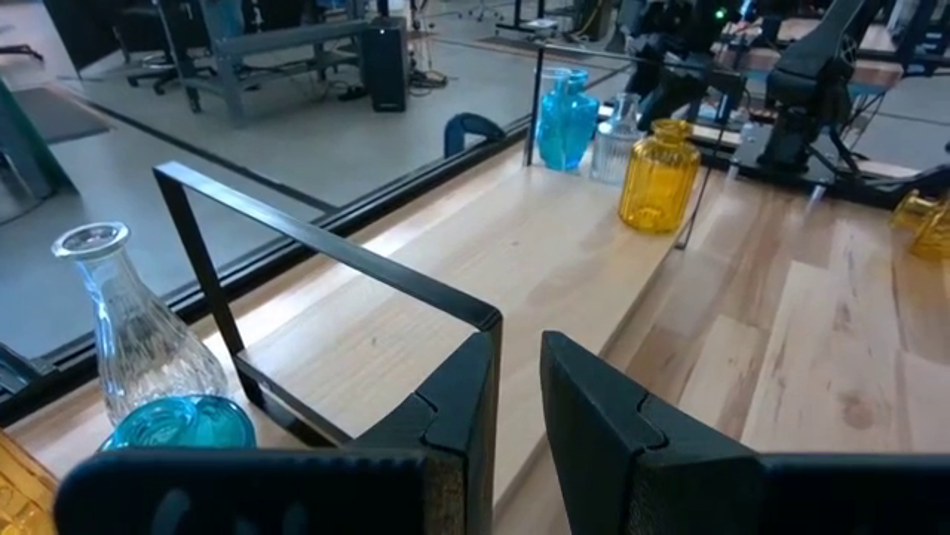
Which way should I jog the tool to line it up with the amber-yellow vase seen at (x=664, y=156), left or right? Answer: Right
Given the gripper's current pointing direction, how far ahead of the fingertips is the amber-yellow vase seen at (x=664, y=156)? Answer: 345 mm
Teleop check: in the wrist view, should I jog up or down to line up with the amber-yellow vase seen at (x=664, y=156), and how far? Answer: 5 mm up
